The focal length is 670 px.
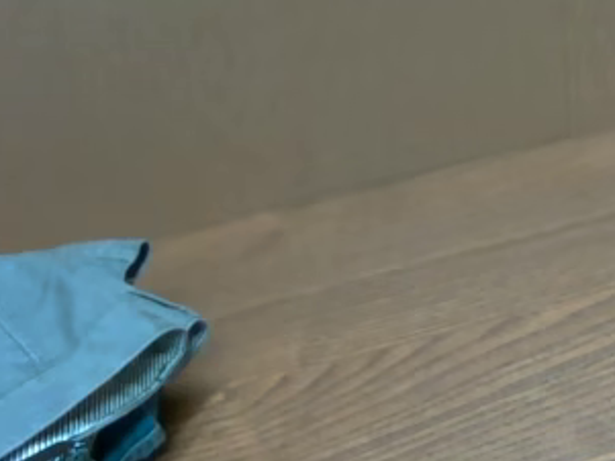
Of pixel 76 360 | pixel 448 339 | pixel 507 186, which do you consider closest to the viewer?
pixel 76 360

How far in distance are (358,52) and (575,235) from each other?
0.241m

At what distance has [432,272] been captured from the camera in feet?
1.519

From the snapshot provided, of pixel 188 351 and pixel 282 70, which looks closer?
pixel 188 351

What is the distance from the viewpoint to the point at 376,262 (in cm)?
49.7

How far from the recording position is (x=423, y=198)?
57.0 cm

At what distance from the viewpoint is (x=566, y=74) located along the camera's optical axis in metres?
0.575

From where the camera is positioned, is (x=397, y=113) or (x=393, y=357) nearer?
(x=393, y=357)

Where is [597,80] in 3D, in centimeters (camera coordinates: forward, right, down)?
(57.7, 26.5, -13.8)

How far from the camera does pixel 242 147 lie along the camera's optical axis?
1.977 ft

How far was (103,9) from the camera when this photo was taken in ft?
1.795

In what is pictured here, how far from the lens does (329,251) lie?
0.529m

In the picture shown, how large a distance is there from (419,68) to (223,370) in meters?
0.307

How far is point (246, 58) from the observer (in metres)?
0.566

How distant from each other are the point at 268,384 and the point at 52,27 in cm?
33.8

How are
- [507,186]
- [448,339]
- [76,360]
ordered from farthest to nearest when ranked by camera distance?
[507,186] > [448,339] > [76,360]

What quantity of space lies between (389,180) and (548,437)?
350 millimetres

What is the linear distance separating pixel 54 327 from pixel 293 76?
11.93 inches

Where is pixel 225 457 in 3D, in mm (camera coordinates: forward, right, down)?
(361, -42, 121)

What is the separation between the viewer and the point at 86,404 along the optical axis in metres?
0.310

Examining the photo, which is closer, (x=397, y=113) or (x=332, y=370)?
(x=332, y=370)

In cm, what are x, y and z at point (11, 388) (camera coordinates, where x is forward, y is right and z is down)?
(31.9, -13.0, 7.1)

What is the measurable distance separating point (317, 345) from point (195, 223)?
0.818 feet
